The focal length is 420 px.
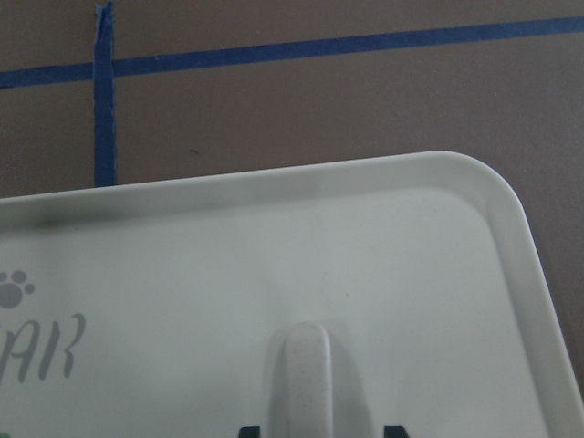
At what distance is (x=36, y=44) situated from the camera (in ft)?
0.702

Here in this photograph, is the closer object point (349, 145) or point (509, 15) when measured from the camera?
point (349, 145)

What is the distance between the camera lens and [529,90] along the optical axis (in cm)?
21.5

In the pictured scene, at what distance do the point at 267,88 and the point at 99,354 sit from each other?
0.465 ft

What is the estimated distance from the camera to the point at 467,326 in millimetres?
177

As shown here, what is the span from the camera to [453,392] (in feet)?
0.553

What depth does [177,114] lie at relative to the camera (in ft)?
0.670

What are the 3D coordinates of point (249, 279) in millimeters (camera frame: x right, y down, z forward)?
(-18, 25, 180)

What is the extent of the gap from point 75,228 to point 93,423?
0.079 metres

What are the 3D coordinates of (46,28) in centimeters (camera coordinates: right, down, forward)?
(-12.7, -9.9, 21.7)

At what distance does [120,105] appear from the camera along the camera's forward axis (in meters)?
0.205

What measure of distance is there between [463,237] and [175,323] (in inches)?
5.07

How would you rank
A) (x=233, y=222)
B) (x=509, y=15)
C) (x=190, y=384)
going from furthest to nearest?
(x=509, y=15) → (x=233, y=222) → (x=190, y=384)

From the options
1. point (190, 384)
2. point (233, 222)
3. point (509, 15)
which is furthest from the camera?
point (509, 15)

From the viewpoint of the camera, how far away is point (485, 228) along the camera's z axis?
190 millimetres

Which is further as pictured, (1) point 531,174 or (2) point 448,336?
(1) point 531,174

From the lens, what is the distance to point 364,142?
0.665 feet

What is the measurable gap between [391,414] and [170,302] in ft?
0.324

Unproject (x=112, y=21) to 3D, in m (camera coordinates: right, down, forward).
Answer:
(-0.093, -0.104, 0.219)

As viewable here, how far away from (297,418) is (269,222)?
0.263 ft

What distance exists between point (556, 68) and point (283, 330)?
19.3 centimetres

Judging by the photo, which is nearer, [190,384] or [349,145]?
[190,384]

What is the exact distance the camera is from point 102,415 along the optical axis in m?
0.161
